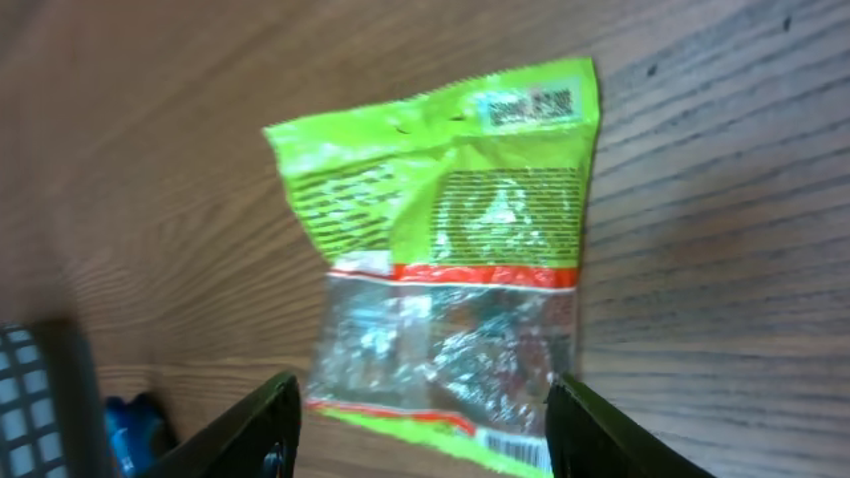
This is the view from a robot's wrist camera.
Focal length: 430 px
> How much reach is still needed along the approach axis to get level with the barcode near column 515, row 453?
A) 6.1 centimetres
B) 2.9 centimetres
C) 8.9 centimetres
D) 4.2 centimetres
A
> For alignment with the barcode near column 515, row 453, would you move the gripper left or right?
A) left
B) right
B
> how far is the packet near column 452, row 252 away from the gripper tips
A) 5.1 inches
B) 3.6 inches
B
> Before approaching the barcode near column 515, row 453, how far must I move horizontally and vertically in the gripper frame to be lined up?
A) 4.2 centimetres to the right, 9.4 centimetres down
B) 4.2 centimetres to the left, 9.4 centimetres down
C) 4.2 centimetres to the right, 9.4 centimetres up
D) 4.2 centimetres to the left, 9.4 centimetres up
A
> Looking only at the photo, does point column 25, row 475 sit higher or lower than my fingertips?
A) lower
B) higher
A
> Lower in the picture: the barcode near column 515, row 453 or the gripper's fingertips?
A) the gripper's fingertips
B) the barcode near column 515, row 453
B
